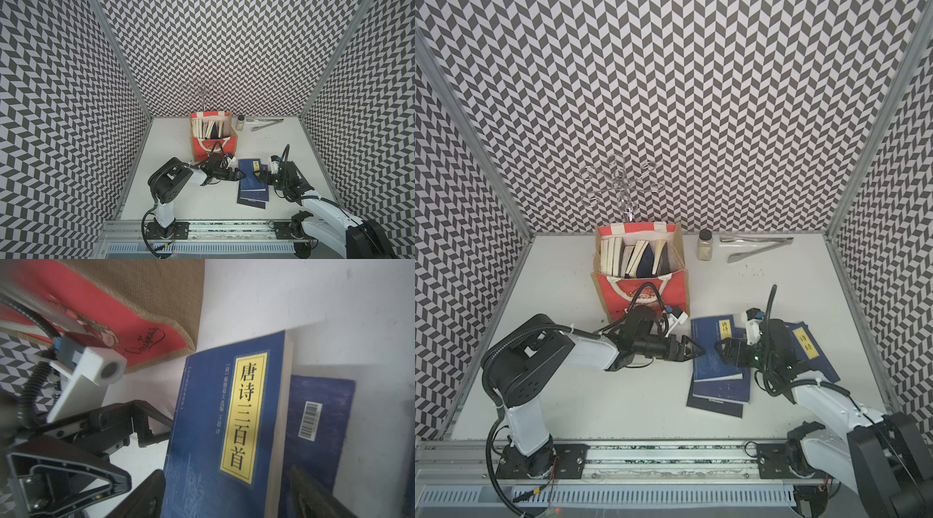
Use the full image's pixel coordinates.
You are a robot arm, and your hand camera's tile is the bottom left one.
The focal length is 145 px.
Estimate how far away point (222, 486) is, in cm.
11.4
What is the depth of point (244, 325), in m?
0.181
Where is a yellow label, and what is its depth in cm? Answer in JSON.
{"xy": [245, 416], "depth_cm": 11.6}
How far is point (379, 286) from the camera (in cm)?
11.5
